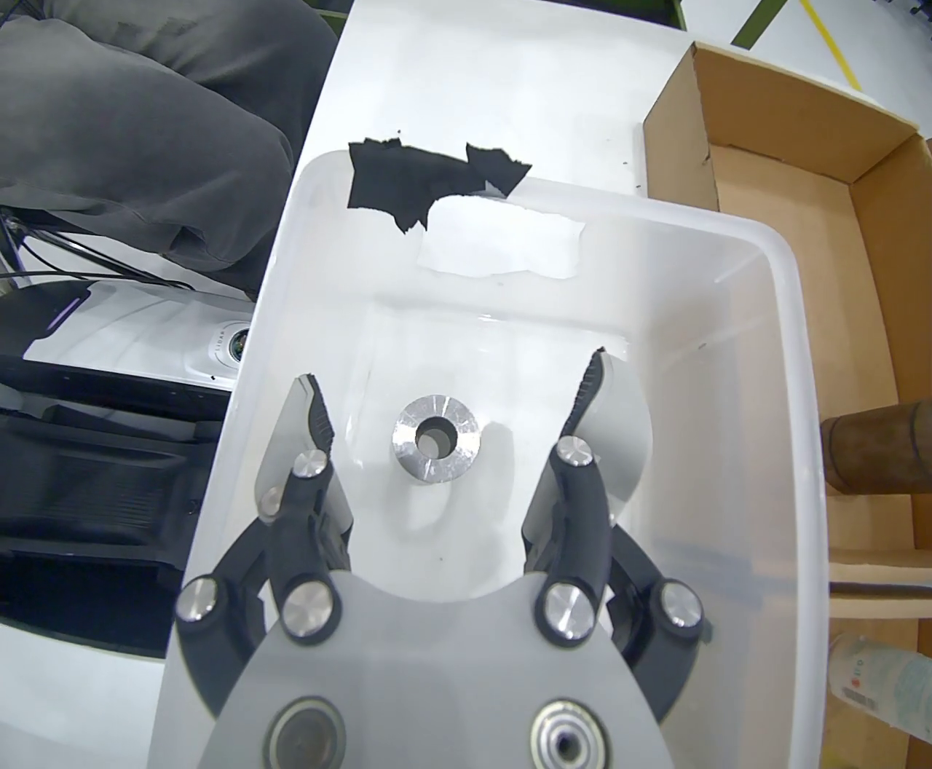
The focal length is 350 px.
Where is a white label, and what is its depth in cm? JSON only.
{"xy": [503, 237], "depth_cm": 15.8}
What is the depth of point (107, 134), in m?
0.29
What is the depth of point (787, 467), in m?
0.12
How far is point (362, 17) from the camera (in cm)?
29.6
